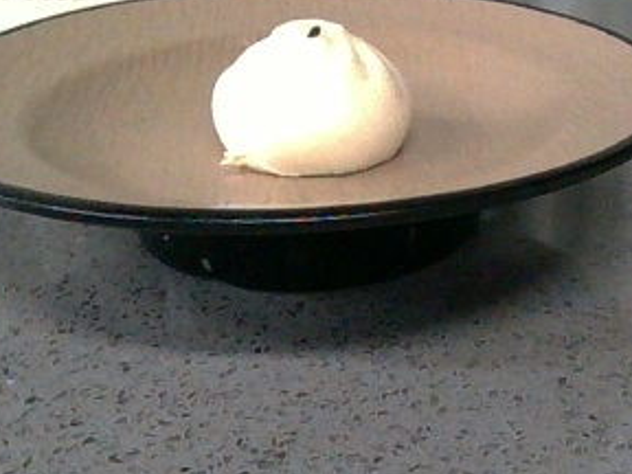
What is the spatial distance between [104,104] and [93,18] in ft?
0.133

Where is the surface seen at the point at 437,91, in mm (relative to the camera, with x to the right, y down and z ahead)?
(44, -53, 319)

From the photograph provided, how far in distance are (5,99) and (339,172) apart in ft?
0.346

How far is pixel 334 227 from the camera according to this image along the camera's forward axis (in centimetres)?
18.5

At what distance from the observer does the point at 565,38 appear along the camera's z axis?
307 millimetres

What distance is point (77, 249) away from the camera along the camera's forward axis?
280 millimetres

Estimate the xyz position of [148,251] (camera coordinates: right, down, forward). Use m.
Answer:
(-0.051, 0.005, 0.276)

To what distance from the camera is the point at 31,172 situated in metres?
0.229

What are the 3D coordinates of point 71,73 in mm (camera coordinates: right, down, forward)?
(-80, -54, 306)

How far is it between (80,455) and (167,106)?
0.158 metres

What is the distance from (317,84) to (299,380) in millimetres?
83

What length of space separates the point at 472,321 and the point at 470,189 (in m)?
0.051

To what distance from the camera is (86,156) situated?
11.09 inches

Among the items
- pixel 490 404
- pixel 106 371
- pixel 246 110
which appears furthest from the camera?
pixel 246 110

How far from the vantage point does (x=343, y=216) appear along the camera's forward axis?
185 mm

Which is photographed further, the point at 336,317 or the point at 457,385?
the point at 336,317

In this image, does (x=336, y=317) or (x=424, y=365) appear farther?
(x=336, y=317)

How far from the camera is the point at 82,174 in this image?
270 millimetres

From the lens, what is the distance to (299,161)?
0.250m

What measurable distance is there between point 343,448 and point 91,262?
0.391ft

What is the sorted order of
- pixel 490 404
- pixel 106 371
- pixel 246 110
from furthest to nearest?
pixel 246 110 > pixel 106 371 > pixel 490 404

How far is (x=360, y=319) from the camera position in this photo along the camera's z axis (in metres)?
0.233

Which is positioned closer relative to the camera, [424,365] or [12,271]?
[424,365]
